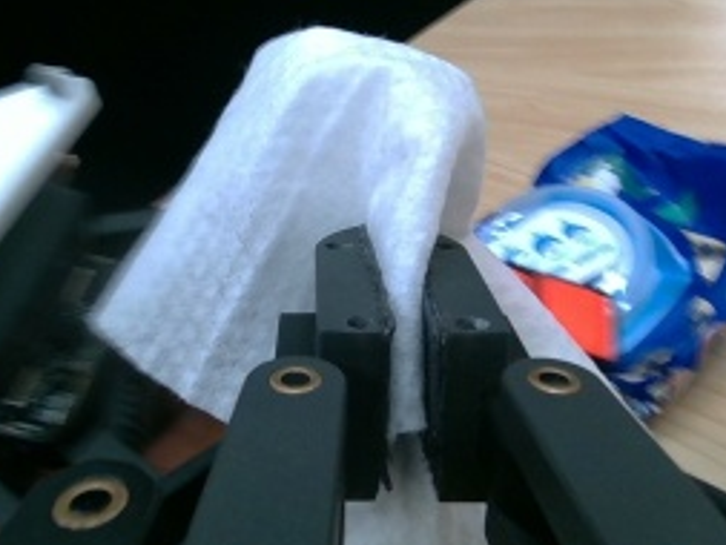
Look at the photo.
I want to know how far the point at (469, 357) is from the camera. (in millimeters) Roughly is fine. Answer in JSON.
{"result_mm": 78}
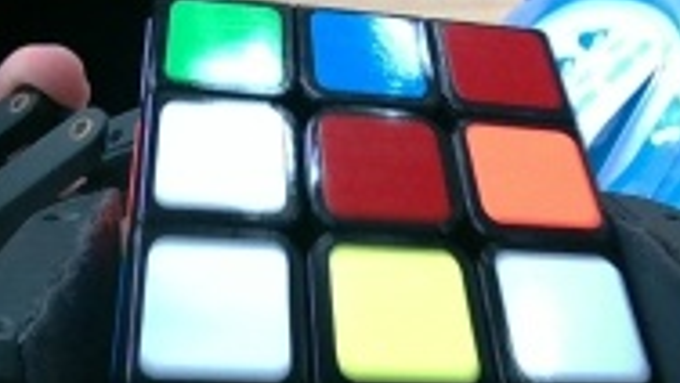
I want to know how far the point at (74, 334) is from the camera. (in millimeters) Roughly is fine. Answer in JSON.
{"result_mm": 75}
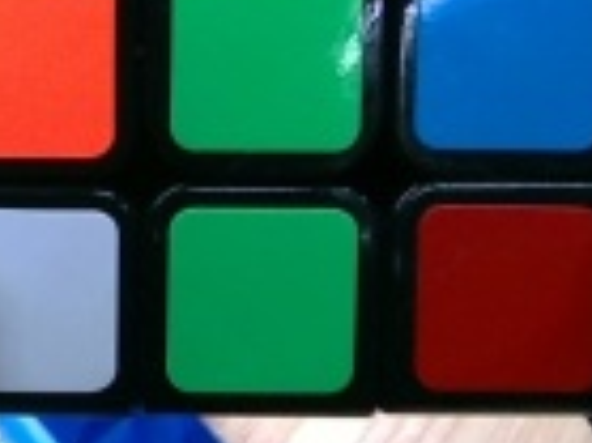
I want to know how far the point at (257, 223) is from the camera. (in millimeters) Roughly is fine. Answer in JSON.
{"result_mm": 81}
